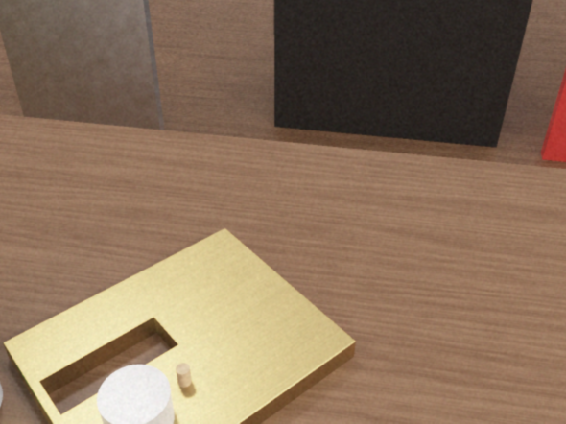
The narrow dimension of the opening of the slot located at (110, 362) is 33 mm.
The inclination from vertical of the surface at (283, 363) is 90 deg.
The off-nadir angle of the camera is 50 deg.
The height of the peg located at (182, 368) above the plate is 14 mm.
